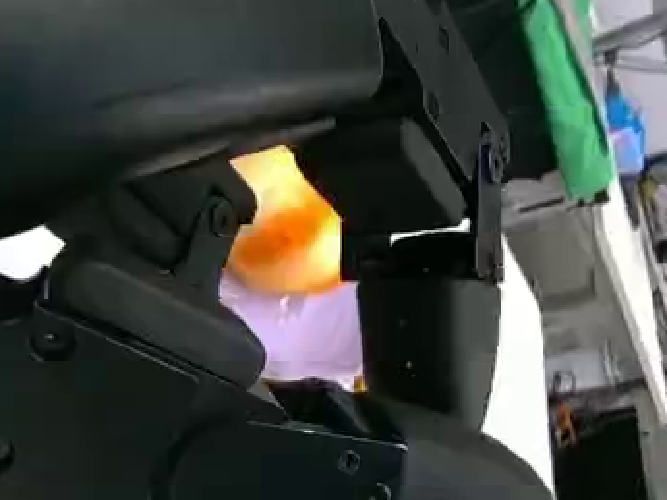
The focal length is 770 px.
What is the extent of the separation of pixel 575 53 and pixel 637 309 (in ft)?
1.861

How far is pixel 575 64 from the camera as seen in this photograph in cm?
94.3

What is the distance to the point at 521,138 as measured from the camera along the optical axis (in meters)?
0.999

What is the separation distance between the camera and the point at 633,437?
7.426 feet

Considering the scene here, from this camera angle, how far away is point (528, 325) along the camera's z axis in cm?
80.4

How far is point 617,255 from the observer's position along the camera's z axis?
3.928 feet

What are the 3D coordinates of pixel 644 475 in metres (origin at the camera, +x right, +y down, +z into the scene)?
(0.939, 0.686, 2.194)

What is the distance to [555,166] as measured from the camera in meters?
1.016

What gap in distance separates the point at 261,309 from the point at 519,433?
0.403 m

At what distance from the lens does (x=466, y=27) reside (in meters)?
0.907

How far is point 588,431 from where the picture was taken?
7.707ft

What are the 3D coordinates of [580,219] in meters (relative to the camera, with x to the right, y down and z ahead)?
(0.388, -0.049, 1.175)

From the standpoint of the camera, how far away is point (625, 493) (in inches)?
86.31

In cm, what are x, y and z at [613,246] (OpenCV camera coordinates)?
(44.7, -0.7, 119.0)

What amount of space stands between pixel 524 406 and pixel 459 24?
46.0 cm
